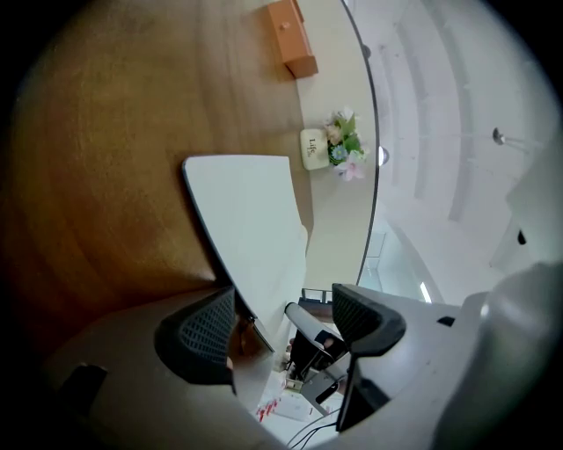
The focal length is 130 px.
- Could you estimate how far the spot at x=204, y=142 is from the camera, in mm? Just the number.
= 73
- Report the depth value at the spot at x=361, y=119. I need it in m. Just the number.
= 0.342
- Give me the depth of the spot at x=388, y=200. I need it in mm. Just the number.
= 3269
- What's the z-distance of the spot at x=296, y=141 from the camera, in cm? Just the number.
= 30.2
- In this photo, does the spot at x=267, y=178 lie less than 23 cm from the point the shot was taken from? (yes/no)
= Yes
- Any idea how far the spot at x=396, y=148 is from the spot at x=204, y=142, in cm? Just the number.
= 517.3
